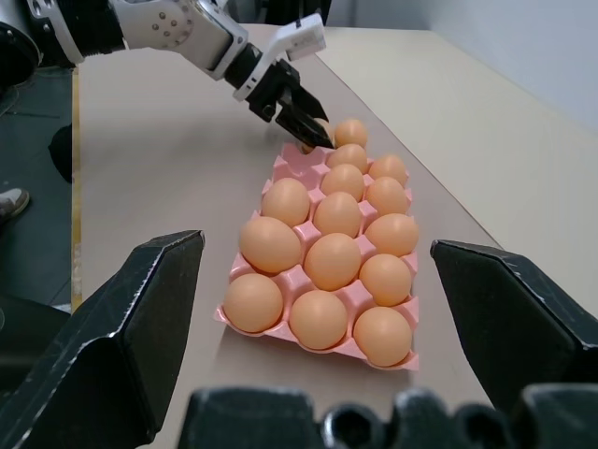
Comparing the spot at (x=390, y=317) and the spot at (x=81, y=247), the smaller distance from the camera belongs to the spot at (x=390, y=317).
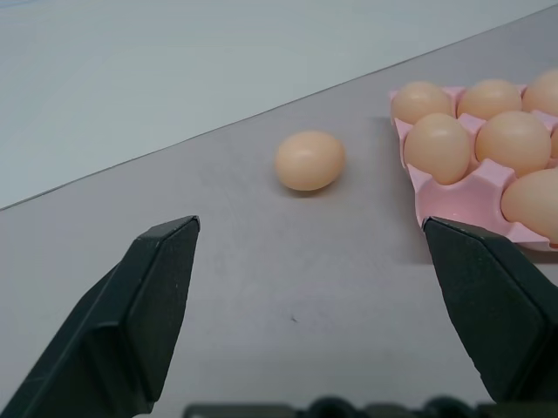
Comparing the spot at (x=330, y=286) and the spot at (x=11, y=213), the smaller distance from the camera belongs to the spot at (x=330, y=286).
